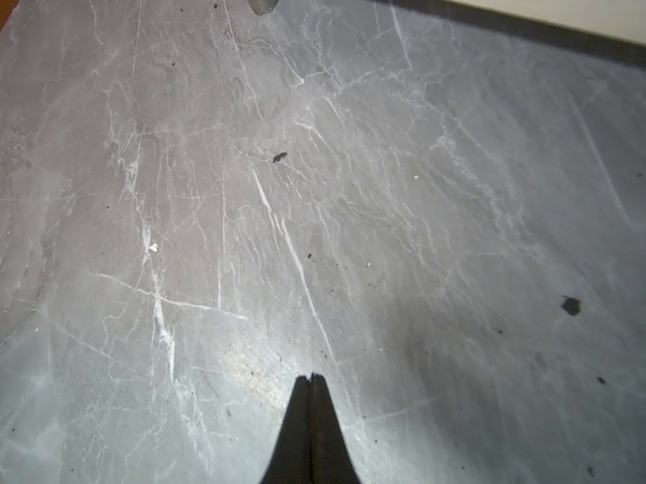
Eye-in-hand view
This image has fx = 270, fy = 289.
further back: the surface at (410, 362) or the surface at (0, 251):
The surface at (0, 251)
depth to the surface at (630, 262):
12.3 cm
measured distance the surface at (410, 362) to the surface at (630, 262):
10.2 cm
